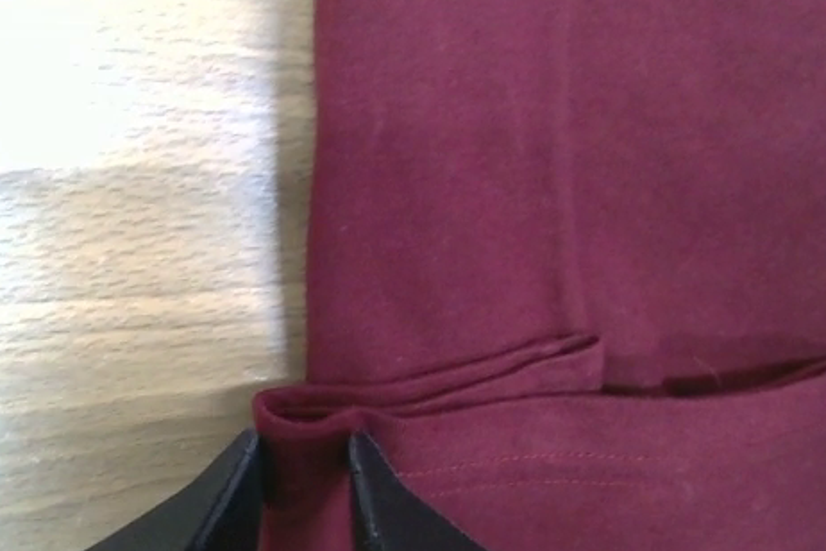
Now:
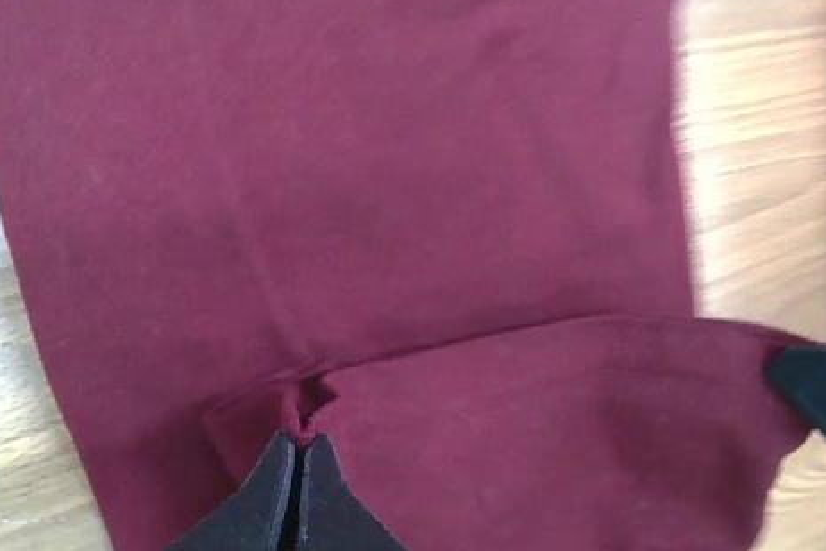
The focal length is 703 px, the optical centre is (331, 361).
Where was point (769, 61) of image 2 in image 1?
out of view
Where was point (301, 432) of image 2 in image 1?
moved
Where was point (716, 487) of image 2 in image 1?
out of view
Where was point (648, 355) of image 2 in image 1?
out of view
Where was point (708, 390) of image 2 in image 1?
out of view
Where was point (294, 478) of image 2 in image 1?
on the gripper
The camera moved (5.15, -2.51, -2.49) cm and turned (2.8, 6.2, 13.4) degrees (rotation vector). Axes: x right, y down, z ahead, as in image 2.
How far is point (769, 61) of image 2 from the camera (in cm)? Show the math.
Match in image 1: out of view, so can't triangulate
Estimated depth ≈ 29.2 cm
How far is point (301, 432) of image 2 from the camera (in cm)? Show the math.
Match in image 1: it moved, so can't triangulate
Estimated depth ≈ 20.0 cm
